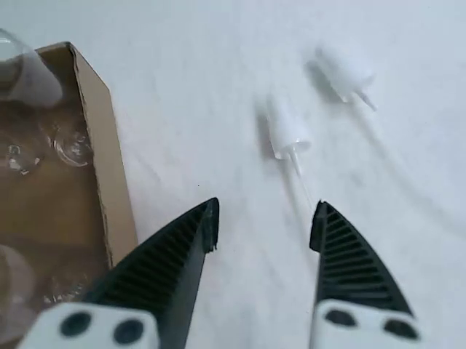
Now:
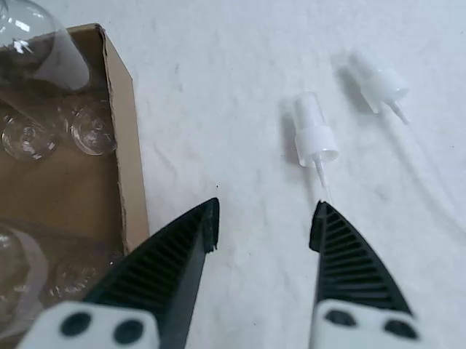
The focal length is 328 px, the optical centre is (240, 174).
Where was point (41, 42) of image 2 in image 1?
[10, 66]
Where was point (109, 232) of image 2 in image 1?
[98, 240]
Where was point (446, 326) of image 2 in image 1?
[427, 300]
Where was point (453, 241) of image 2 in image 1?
[428, 218]
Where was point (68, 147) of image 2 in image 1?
[52, 162]
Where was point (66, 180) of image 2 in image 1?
[53, 195]
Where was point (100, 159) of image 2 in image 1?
[83, 170]
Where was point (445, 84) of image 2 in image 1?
[410, 69]
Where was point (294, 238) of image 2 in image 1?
[276, 229]
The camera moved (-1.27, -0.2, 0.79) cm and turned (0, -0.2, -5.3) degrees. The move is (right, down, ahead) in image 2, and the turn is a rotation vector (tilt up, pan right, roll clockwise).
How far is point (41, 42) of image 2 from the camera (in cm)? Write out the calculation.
In image 1: (10, 66)
Lens distortion: small
Without the rotation = (10, 66) rotated by (0, 0.2, 5.3) degrees = (23, 46)
Disparity in x = 23 − 41 = -18 px
Pixels from centre = 23 − 240 = -217 px
Depth = (focal length × move right − pixels from centre × move ahead) ÷ disparity = (328 × (-1.27) − (-217) × 0.79) ÷ (-18) = (-416.56 − (-171.43)) ÷ (-18) = -245.13 ÷ (-18) = 13.6 cm
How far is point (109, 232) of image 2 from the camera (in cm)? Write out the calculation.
In image 1: (98, 240)
Lens distortion: small
Without the rotation = (98, 240) rotated by (0, 0.2, 5.3) degrees = (94, 227)
Disparity in x = 94 − 109 = -15 px
Pixels from centre = 94 − 240 = -146 px
Depth = (focal length × move right − pixels from centre × move ahead) ÷ disparity = (328 × (-1.27) − (-146) × 0.79) ÷ (-15) = (-416.56 − (-115.34)) ÷ (-15) = -301.22 ÷ (-15) = 20.1 cm
